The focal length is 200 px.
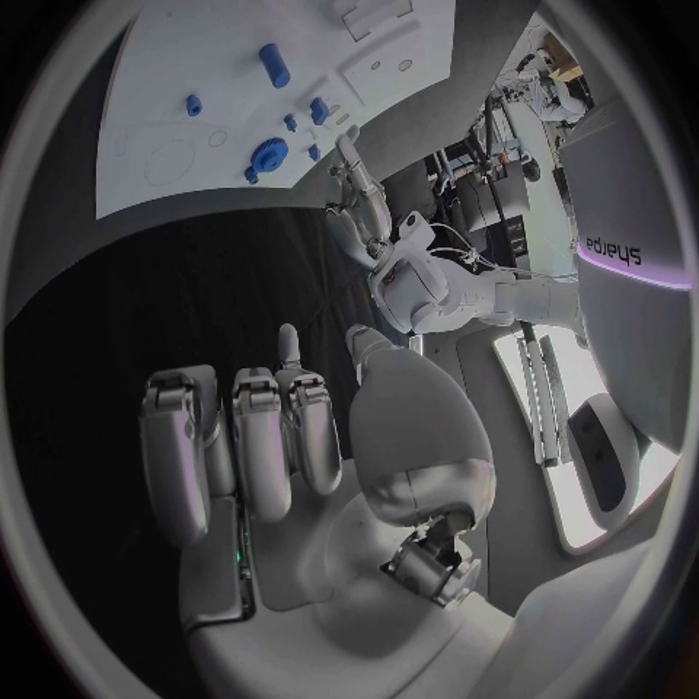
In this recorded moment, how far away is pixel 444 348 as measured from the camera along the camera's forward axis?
239.8 centimetres

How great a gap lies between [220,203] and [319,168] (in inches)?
9.12

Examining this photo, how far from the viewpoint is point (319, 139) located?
0.265 meters

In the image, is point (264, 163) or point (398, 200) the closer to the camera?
point (264, 163)

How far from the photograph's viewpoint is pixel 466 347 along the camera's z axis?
7.207 ft

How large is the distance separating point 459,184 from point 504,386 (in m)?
1.541

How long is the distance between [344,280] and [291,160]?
3.407 feet

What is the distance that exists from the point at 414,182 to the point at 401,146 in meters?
0.940

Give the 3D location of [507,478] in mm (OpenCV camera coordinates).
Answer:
(1198, 766, 1021)

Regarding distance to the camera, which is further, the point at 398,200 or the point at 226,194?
the point at 398,200

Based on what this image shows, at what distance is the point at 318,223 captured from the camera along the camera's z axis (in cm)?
105.4

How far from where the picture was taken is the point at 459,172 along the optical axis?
1.109 m

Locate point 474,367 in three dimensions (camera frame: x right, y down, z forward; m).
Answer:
(1.443, 0.170, 1.901)

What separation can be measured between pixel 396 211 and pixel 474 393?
1.535 m

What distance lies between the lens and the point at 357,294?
4.985 ft

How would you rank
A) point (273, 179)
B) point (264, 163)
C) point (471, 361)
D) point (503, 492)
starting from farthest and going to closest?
point (471, 361), point (503, 492), point (273, 179), point (264, 163)

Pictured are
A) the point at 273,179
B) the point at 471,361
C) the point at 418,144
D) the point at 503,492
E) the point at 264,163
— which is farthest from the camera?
the point at 471,361

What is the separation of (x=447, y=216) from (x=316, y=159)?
2557mm

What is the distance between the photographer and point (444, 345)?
2455mm

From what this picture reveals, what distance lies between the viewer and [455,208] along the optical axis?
1948mm

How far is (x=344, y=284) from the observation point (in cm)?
130.4

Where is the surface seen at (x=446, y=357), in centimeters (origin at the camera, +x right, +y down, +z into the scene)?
(127.8, 8.9, 226.6)

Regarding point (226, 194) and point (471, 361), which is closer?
point (226, 194)
